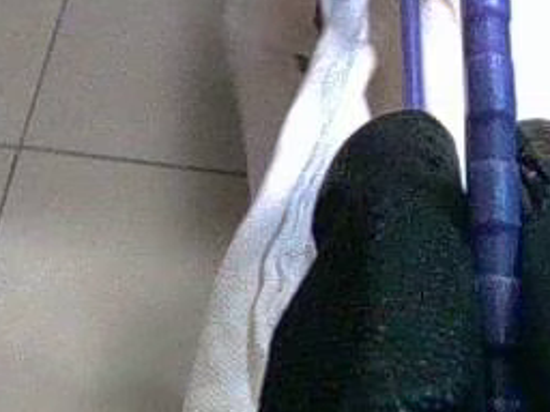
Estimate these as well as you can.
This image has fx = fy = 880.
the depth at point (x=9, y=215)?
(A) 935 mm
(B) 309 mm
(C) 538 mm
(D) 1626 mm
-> A
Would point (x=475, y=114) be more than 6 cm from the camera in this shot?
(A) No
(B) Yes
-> B
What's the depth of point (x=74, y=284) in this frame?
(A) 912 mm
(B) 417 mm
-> A
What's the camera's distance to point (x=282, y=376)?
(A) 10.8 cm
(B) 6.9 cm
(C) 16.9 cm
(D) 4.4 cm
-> B
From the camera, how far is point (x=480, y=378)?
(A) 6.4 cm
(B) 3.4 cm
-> A
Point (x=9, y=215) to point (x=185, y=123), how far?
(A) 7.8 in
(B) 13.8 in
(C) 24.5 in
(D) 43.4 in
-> A
